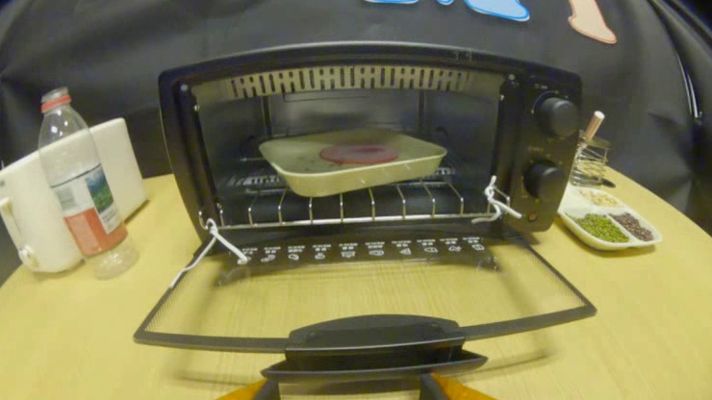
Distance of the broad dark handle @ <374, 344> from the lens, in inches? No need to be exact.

5 in

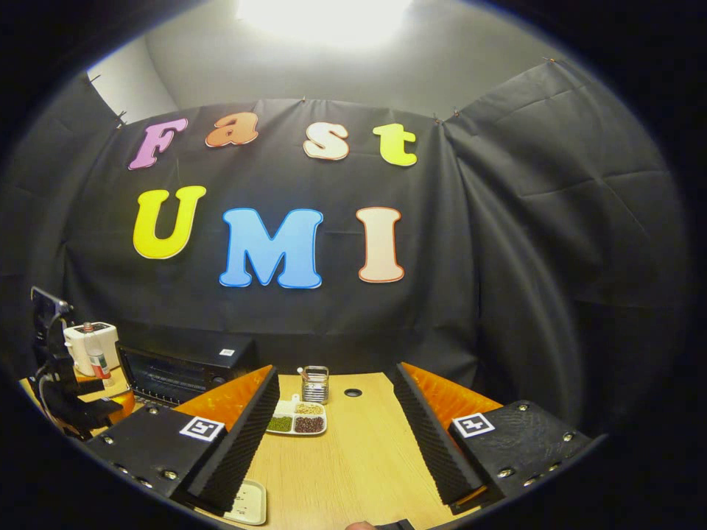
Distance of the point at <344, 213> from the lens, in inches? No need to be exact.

36 in

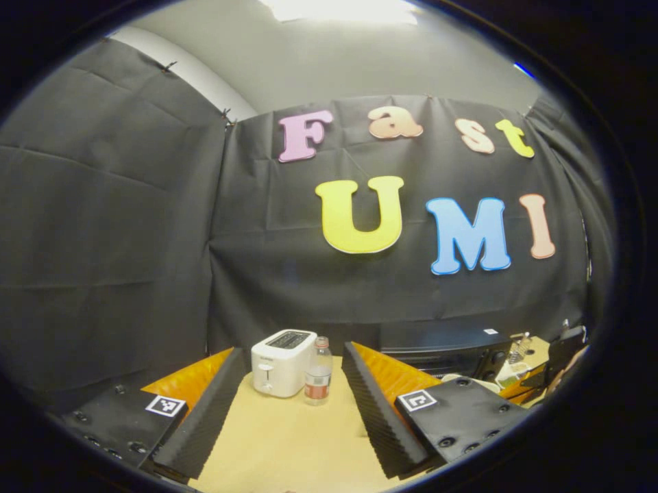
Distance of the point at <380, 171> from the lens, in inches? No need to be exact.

34 in

